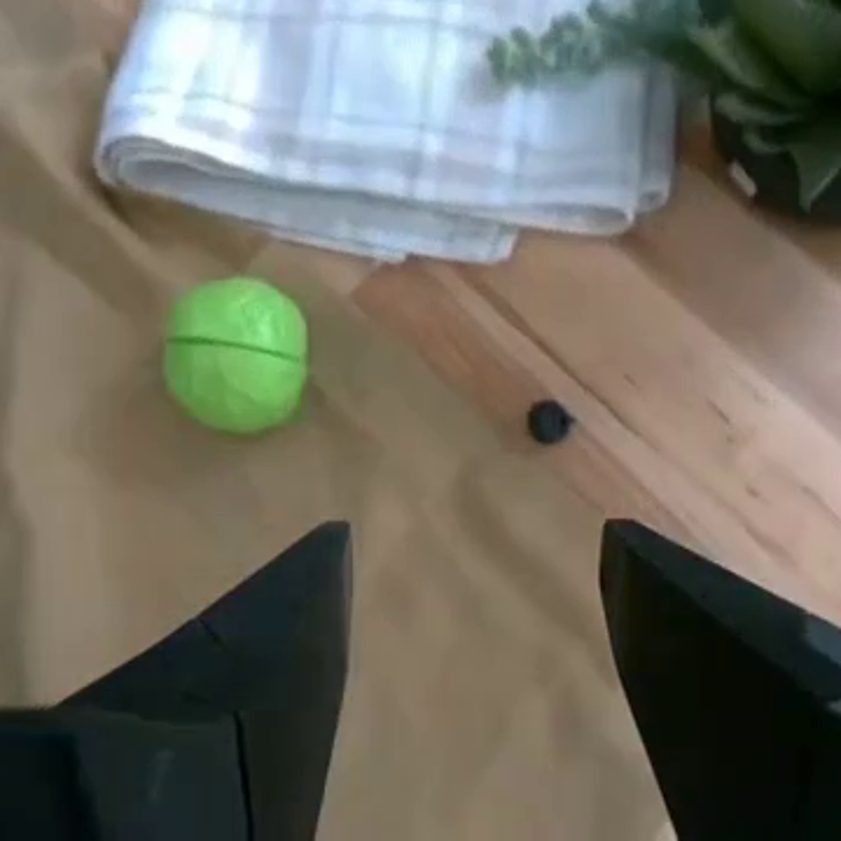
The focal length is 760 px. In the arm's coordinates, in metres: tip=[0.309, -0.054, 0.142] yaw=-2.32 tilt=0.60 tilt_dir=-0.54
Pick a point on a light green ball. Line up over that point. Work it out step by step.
Light green ball: pixel (237, 353)
Spot straight below the gripper: (504, 577)
Offset right in the picture: about -0.082 m
Offset up in the picture: about 0.069 m
Picture right, in the arm's axes = (cos(yaw), sin(yaw)) = (cos(-2.32), sin(-2.32)) = (-0.681, -0.732)
Picture up, in the arm's axes = (-sin(yaw), cos(yaw)) = (0.732, -0.681)
Move = offset right * picture right + offset up * picture up = -0.082 * (-0.681, -0.732) + 0.069 * (0.732, -0.681) = (0.106, 0.013) m
Goal = tip + move = (0.309, -0.054) + (0.106, 0.013) = (0.415, -0.041) m
Distance to move = sqrt(0.106^2 + 0.013^2) = 0.107 m
Lined up before moving (within 0.02 m)? 0.107 >= 0.02, so no
